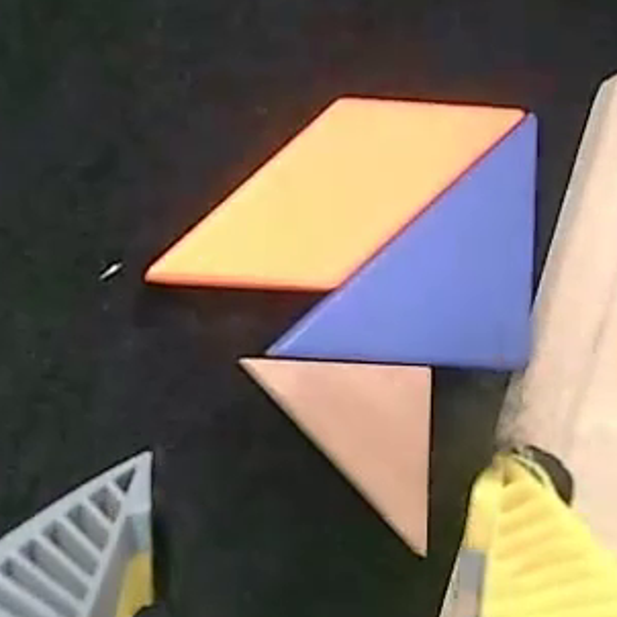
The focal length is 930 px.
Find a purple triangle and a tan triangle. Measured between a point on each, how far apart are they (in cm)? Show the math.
Purple triangle: pixel (448, 285), depth ≈ 16.2 cm
Tan triangle: pixel (368, 419), depth ≈ 16.2 cm
Gap across the image ≈ 2.7 cm
Depth gap = 16.2 - 16.2 = 0.0 cm
Total distance = sqrt(gap across the image^2 + depth gap^2) = sqrt(2.7^2 + 0.0^2) = 2.7 cm
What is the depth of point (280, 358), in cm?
16.2
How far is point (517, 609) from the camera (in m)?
0.099
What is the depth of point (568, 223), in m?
0.169
